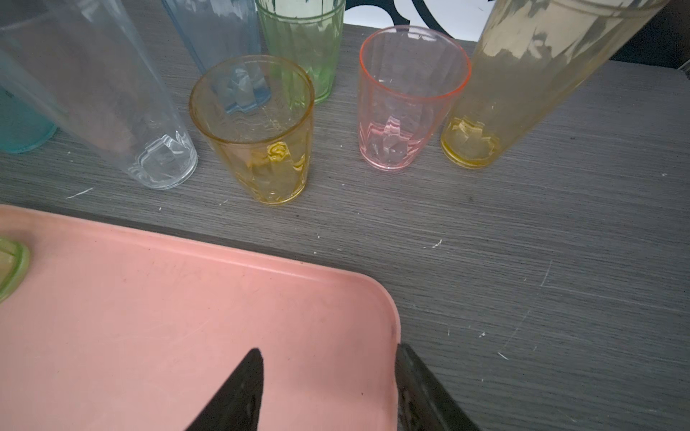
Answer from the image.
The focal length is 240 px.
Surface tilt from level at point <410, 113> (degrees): 80 degrees
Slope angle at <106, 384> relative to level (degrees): 0 degrees
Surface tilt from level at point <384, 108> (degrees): 84 degrees
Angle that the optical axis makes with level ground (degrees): 63 degrees
